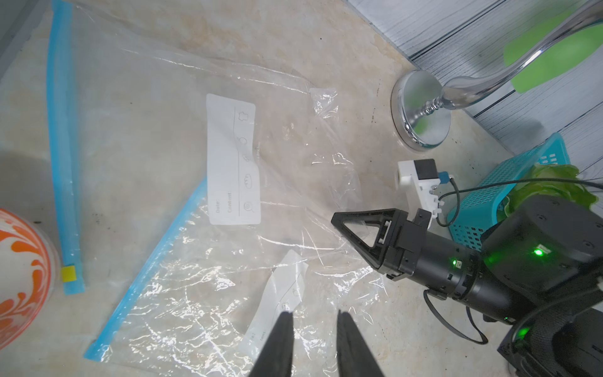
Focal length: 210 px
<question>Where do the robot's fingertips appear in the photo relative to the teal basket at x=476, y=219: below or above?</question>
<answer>below</answer>
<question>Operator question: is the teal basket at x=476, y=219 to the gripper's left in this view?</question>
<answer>no</answer>
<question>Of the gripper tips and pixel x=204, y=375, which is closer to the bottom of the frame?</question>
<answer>pixel x=204, y=375</answer>
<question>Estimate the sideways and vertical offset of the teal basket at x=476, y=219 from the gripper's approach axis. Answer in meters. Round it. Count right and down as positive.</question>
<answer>[0.30, 0.11]</answer>
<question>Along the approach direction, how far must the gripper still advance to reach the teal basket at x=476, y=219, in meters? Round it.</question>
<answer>0.26</answer>
